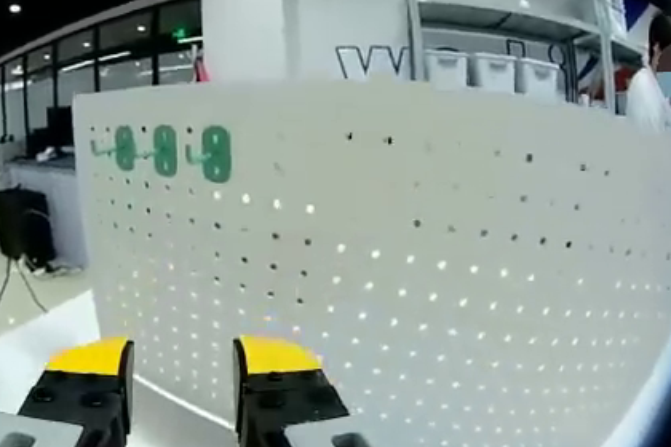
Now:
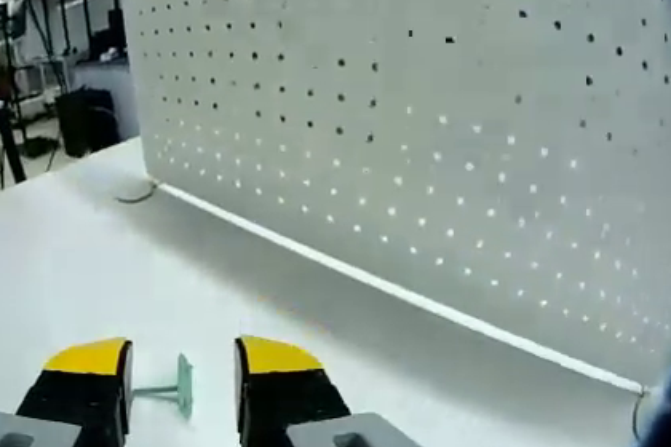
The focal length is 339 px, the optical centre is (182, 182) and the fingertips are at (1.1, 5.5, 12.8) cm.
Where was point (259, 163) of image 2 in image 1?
[215, 361]
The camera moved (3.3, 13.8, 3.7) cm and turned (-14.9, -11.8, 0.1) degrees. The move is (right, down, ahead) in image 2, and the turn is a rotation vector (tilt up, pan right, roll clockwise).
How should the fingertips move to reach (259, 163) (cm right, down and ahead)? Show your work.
Match in image 1: (215, 361)
Lens distortion: too large to triangulate
Depth ≈ 30.6 cm
Right of the camera ≈ 7.1 cm
Down from the camera ≈ -1.7 cm
From the fingertips = (right, down, depth) - fingertips = (7.1, -1.7, 30.6) - (1.1, 5.5, 12.8) = (6.0, -7.2, 17.8) cm
Between the fingers? no
